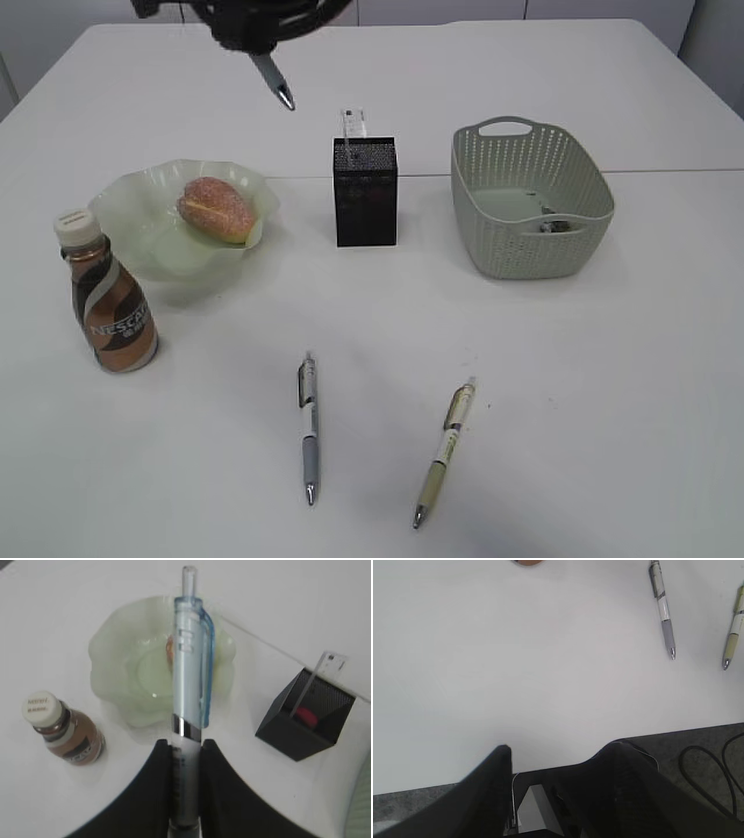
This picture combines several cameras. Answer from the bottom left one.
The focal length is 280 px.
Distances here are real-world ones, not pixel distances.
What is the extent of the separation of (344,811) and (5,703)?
525 mm

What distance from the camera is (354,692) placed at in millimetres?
481

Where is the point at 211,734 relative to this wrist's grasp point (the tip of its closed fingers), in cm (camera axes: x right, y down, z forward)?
(4.0, 4.7, 31.9)

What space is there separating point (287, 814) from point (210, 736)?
0.493 ft

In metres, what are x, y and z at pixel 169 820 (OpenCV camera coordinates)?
(-0.006, 0.049, 0.105)

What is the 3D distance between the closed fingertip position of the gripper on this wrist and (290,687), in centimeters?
28.5

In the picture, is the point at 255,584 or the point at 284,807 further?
the point at 255,584

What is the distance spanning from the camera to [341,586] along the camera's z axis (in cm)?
56.5

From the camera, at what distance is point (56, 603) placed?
52.2cm

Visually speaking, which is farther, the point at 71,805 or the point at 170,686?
the point at 170,686

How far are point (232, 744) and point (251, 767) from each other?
0.043 meters

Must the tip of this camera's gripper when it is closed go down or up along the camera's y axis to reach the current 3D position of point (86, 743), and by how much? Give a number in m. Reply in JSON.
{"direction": "down", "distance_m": 0.041}

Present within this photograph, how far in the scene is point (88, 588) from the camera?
1.769 ft

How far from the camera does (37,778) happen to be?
400 mm

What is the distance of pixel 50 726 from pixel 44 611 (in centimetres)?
31.5

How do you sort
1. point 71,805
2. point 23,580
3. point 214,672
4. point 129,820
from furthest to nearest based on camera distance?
point 23,580 → point 214,672 → point 71,805 → point 129,820

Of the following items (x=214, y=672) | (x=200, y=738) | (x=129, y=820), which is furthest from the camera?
(x=214, y=672)

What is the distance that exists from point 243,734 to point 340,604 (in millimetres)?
328

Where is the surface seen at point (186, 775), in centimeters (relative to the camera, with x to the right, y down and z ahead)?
(0.0, 3.2, 10.4)

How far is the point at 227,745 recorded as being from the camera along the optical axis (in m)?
0.434

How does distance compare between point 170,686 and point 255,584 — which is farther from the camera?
point 255,584

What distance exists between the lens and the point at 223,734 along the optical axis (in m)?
0.441

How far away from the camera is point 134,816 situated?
0.067 m

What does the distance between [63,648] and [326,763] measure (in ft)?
1.507

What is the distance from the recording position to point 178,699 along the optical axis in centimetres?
10.4

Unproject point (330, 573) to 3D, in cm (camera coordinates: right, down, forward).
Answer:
(28.9, -23.0, 57.7)

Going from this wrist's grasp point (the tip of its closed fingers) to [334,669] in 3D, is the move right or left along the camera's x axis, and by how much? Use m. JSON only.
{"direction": "right", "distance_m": 0.183}
